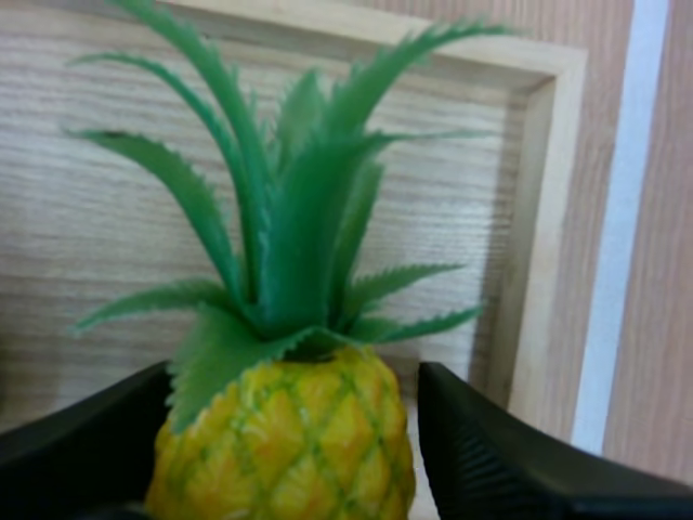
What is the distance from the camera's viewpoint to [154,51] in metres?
0.116

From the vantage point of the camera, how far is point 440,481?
0.313 feet

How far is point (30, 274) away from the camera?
0.117 m

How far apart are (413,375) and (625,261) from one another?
8.4 cm

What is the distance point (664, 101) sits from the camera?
0.140 metres

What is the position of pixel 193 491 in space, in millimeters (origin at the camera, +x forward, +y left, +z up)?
(70, 26, -38)

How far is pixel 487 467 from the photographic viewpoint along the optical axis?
0.070 m

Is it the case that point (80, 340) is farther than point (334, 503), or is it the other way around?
point (80, 340)

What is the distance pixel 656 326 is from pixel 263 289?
0.142m

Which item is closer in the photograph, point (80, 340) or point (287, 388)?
point (287, 388)

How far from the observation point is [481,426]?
0.076 metres

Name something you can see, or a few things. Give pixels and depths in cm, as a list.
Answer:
- pineapple [287, 434]: 7.0 cm

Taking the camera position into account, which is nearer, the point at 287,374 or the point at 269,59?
the point at 287,374

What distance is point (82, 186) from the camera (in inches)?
4.61

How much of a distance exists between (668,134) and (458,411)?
0.416 feet

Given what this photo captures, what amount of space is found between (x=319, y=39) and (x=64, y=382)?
12.0cm

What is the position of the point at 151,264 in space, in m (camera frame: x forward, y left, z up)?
(0.120, 0.057, 0.000)

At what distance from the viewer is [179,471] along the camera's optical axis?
0.073 m
